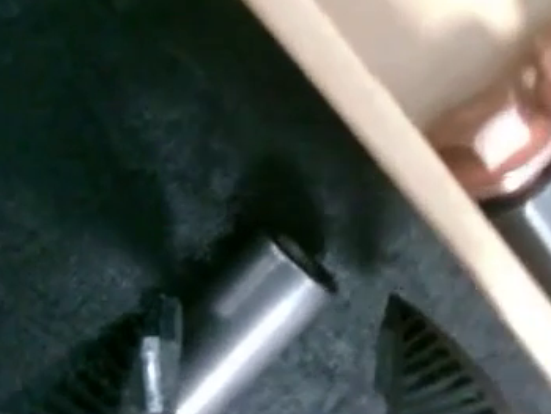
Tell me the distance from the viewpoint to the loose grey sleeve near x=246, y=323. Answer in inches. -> Maybe 5.1 inches.
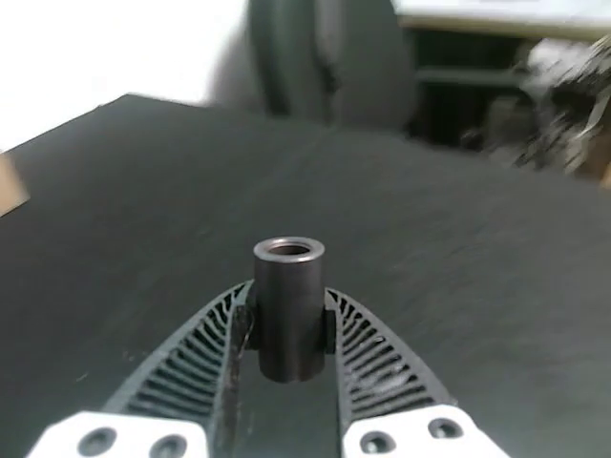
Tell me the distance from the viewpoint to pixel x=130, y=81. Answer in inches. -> Maybe 23.9 inches.
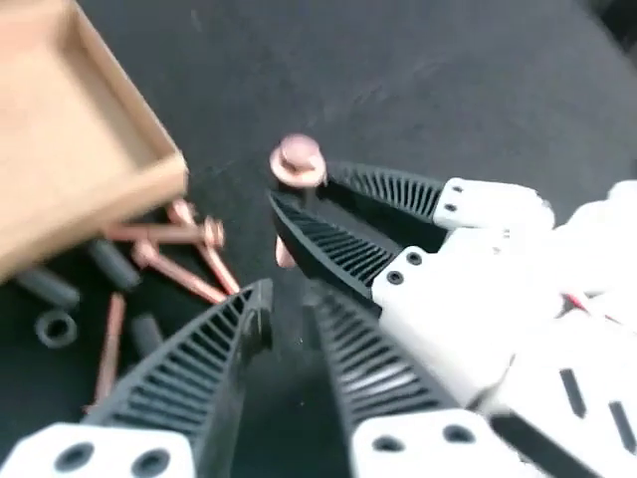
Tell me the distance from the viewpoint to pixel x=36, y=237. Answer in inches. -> Maybe 10.6 inches.
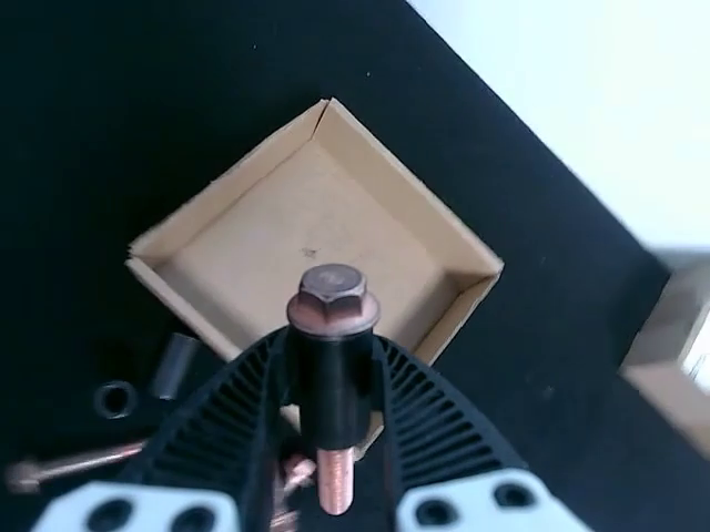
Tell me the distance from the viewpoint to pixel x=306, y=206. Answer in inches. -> Maybe 12.8 inches.
